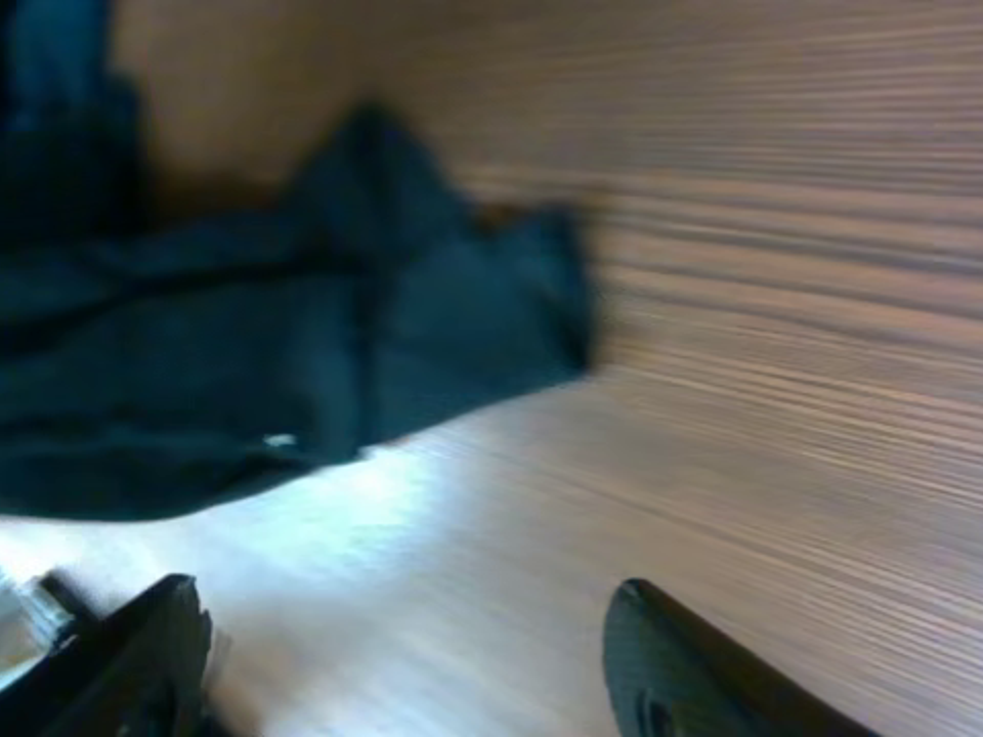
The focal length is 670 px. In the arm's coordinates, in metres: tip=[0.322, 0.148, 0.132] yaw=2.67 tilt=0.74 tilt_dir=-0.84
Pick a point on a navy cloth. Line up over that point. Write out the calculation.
Navy cloth: at (25, 361)
Spot straight below the gripper: (711, 420)
Error right in the picture ≈ -0.228 m
Error up in the picture ≈ 0.005 m
Picture right, in the arm's axes = (cos(yaw), sin(yaw)) = (cos(2.67), sin(2.67)) = (-0.891, 0.454)
Picture up, in the arm's axes = (-sin(yaw), cos(yaw)) = (-0.454, -0.891)
Move = error right * picture right + error up * picture up = -0.228 * (-0.891, 0.454) + 0.005 * (-0.454, -0.891) = (0.201, -0.108) m
Goal = tip + move = (0.322, 0.148) + (0.201, -0.108) = (0.523, 0.040) m
Distance to move = sqrt(0.201^2 + (-0.108)^2) = 0.228 m
Lined up before moving (within 0.02 m)? 0.228 >= 0.02, so no
